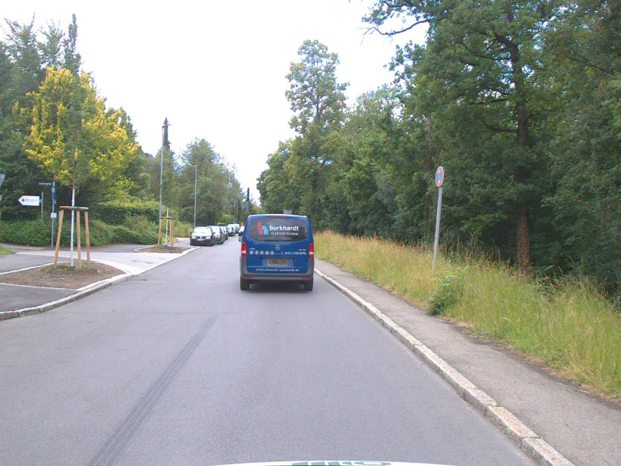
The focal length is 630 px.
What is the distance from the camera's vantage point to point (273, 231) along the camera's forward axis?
14.8m

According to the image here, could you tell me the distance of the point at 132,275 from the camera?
21.2 metres

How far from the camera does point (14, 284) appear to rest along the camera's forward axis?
16.4m

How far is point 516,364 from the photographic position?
777 centimetres

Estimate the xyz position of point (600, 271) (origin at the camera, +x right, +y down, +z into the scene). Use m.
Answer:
(11.35, 1.42, 24.55)

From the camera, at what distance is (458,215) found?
92.3 feet

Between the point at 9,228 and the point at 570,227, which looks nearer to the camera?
the point at 570,227

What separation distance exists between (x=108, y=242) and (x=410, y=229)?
19.4 meters

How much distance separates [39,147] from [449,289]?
26927 mm

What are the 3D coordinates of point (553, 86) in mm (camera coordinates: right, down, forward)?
(10895, -6233, 28068)

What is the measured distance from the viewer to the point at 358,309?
43.2 feet

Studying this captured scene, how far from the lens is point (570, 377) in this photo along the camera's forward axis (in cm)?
688

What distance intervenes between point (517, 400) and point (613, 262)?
18577 millimetres

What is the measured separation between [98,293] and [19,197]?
61.1 ft

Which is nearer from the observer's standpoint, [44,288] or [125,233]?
[44,288]

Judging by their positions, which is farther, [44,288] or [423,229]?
[423,229]

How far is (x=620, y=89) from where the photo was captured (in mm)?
18128

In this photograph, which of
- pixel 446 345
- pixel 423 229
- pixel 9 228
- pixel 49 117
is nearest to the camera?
pixel 446 345

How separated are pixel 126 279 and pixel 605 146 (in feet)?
50.5

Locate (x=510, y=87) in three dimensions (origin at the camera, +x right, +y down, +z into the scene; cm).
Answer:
(843, -585, 2638)

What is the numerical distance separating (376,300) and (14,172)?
23.8 metres

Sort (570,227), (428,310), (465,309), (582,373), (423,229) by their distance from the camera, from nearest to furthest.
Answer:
(582,373), (465,309), (428,310), (570,227), (423,229)

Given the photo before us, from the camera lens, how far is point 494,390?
6315 millimetres
